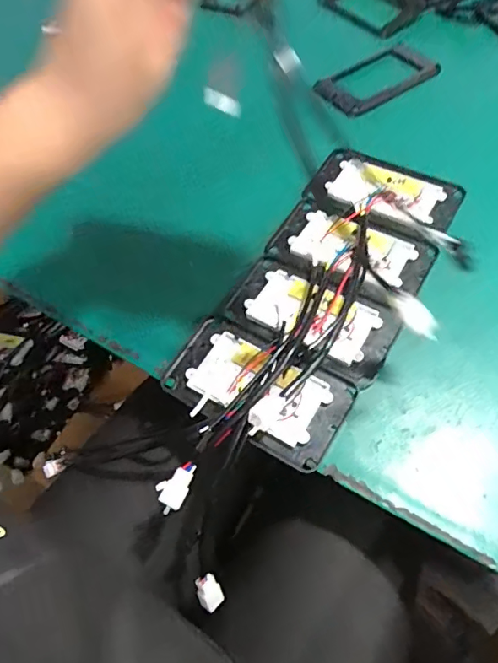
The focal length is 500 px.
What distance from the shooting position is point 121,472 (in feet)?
1.56

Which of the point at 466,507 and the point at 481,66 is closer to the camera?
the point at 466,507

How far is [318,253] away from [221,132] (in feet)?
0.51

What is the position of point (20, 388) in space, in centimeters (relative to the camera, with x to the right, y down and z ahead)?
(-49.3, 12.3, 106.9)

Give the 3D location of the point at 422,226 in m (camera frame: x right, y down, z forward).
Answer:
(0.179, -0.108, 0.510)

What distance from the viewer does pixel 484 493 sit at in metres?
0.38

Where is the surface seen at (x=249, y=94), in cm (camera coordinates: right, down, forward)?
(0.0, -18.1, 37.8)

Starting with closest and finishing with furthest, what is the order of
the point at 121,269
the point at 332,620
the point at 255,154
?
the point at 332,620
the point at 255,154
the point at 121,269

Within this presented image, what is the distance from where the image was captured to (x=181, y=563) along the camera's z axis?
1.553ft

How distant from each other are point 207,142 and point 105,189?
90 millimetres

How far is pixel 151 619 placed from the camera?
320 mm

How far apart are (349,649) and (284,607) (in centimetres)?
6.1

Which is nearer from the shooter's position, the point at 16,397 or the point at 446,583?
the point at 446,583

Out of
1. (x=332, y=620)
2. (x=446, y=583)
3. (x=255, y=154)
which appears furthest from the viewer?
(x=446, y=583)

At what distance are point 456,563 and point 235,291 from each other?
720 mm

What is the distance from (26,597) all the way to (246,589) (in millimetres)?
240

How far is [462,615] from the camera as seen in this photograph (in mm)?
867

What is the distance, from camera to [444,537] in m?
0.36

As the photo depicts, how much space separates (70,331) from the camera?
1096 millimetres

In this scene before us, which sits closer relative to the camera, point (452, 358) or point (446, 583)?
point (452, 358)

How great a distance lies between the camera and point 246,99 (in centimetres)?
38.0

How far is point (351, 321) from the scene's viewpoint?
45.1cm

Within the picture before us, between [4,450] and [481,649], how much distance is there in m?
0.97
